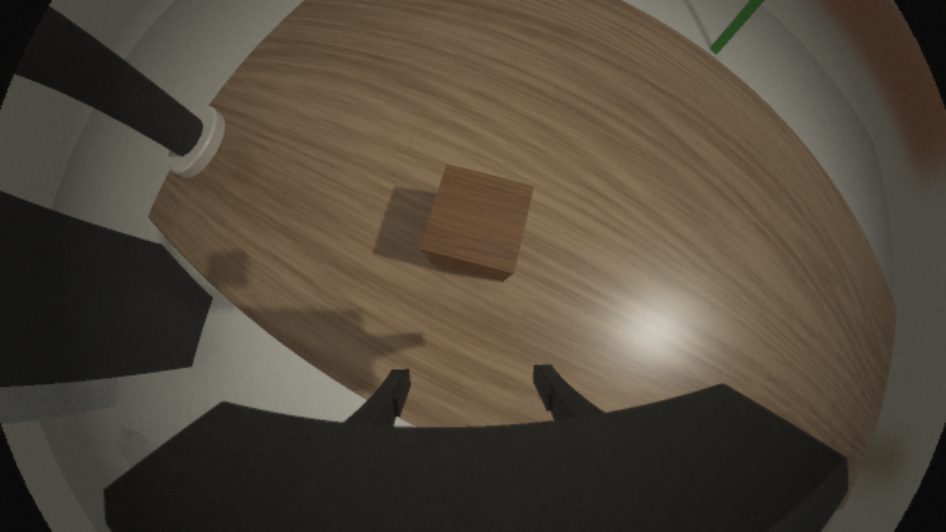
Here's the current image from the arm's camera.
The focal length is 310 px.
Point [580, 244] left of the gripper?
No.

Point [374, 280] left of the gripper?
Yes.

Point [639, 322] left of the gripper?
No.

Alignment to the cube at [476, 223], two components please: lateral and vertical. In centimetres, please.
0.4 cm right and 7.4 cm up should do it.

